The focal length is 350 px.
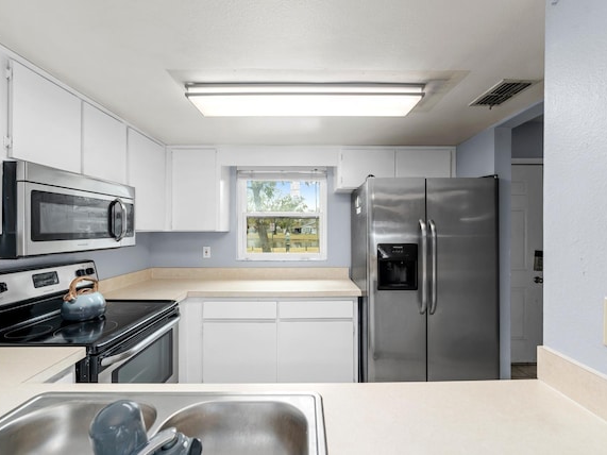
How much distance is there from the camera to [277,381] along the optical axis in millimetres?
2661

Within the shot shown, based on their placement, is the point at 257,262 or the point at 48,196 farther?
the point at 257,262

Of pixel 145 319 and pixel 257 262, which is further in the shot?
pixel 257 262

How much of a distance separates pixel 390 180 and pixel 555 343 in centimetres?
158

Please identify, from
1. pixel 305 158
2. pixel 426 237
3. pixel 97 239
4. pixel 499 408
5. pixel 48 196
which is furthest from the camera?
pixel 305 158

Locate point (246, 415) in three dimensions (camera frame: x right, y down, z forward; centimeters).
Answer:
(-16, 51, 95)

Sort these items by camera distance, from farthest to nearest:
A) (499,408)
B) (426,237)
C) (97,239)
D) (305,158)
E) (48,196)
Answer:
(305,158), (426,237), (97,239), (48,196), (499,408)

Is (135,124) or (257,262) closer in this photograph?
(135,124)

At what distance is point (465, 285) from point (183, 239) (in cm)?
250

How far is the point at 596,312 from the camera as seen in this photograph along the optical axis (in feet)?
2.88

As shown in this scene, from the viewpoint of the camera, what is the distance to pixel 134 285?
2.99 meters

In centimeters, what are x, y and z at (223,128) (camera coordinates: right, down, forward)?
(-58, -73, 255)

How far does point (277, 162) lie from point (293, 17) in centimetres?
188

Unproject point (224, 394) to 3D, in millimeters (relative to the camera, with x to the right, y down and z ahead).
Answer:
(-222, 472, 981)

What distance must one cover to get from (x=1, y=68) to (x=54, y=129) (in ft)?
1.06

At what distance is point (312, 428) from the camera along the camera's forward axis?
0.81 metres

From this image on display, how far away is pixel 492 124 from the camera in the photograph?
8.11 feet

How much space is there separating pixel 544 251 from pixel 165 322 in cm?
203

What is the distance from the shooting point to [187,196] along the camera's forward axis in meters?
3.04

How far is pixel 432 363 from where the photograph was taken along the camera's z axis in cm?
242

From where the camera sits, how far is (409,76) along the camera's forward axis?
5.57 feet

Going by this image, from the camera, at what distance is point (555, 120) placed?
40.6 inches

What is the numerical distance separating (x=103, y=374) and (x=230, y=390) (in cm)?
84
